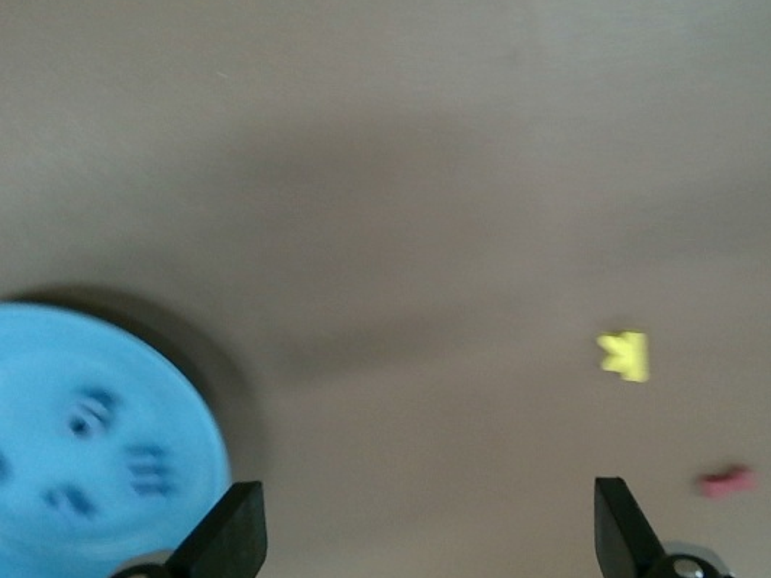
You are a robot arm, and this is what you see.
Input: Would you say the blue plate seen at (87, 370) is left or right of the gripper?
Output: left
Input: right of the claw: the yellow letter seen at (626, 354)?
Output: Yes.
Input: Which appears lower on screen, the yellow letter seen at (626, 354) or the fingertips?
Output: The fingertips.
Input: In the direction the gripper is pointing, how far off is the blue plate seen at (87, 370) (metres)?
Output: 0.162
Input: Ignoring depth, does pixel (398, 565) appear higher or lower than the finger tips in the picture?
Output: Lower.
